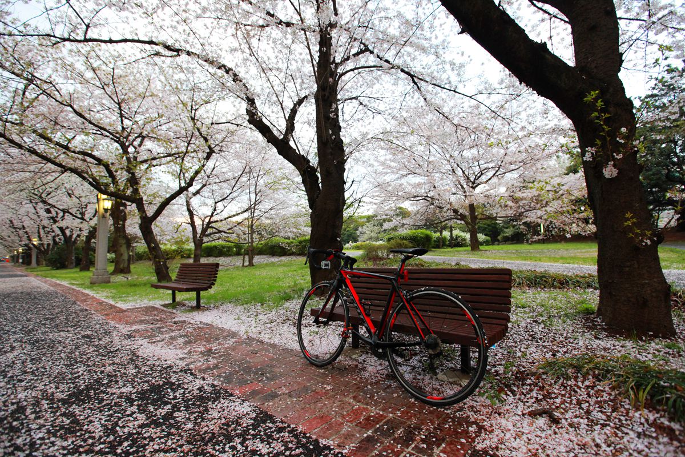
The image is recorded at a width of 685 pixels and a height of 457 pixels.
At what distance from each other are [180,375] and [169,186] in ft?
58.5

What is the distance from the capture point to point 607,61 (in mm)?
3133

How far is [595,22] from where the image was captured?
10.6 feet

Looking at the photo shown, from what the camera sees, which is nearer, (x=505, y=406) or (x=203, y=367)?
(x=505, y=406)

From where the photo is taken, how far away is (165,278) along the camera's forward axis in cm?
993

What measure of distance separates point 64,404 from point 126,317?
3.40m

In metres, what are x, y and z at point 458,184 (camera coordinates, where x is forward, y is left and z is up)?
(14.77, -5.57, 2.12)

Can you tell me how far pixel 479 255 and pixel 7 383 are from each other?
1311 centimetres

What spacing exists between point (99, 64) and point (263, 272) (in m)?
8.22

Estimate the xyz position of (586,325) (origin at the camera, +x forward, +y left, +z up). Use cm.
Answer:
(333, -264, -105)

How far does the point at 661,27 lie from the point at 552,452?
6.23 m

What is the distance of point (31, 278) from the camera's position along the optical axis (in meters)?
15.4

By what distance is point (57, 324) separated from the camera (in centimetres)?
493

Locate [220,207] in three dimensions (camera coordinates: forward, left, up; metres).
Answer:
(16.20, 6.44, 1.10)

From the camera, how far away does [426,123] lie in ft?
26.3

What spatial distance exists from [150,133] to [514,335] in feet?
38.7

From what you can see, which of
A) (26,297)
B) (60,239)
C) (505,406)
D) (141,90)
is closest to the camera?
(505,406)

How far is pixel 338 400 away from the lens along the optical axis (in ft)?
7.20

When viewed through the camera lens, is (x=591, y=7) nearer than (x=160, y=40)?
Yes

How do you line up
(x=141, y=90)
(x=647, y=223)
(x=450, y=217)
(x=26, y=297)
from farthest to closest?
(x=450, y=217), (x=141, y=90), (x=26, y=297), (x=647, y=223)

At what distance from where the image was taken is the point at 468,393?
1.85m

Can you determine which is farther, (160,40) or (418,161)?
(418,161)

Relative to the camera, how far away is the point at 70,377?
2764 mm
